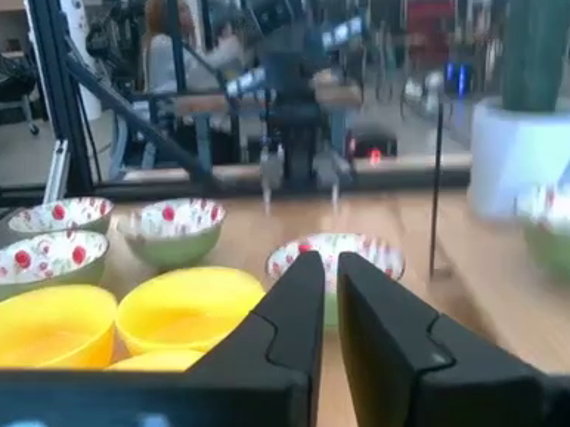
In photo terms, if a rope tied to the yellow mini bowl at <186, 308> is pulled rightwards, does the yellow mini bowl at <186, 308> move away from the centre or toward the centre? Toward the centre.
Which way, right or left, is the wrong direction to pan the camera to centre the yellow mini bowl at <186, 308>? Right.
